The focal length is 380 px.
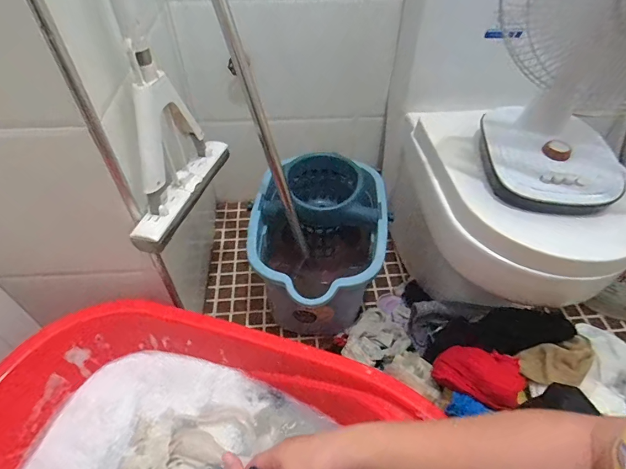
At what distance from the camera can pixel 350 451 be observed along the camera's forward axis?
0.35m

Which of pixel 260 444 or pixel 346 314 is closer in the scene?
pixel 260 444

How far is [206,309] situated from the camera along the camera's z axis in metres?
1.00

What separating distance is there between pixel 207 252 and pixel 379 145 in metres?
0.61

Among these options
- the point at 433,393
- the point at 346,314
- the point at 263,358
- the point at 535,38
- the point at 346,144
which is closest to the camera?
the point at 535,38

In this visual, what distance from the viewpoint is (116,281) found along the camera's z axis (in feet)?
2.40

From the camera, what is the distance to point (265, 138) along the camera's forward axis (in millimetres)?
728

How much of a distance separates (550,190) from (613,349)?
0.30 meters

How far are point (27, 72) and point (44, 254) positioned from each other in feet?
1.00

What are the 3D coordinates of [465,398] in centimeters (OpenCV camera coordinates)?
(24.0, 25.9, 59.9)

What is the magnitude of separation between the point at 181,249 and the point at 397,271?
2.050 ft

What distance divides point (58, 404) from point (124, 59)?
62.0cm

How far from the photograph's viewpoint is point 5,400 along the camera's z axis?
64.2 cm

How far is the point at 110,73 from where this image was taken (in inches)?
21.06

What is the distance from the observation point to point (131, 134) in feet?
1.92

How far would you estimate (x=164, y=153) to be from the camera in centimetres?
59.9

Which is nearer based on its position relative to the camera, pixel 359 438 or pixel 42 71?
pixel 359 438

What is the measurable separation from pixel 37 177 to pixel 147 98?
0.746ft

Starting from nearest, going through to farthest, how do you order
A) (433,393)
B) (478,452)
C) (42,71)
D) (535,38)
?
(478,452), (535,38), (42,71), (433,393)

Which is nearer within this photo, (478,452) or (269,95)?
(478,452)

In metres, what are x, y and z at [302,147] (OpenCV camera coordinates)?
(-0.030, -0.256, 1.115)

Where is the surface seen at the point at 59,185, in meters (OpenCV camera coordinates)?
(-0.406, -0.079, 0.607)

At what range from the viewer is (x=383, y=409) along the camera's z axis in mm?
621
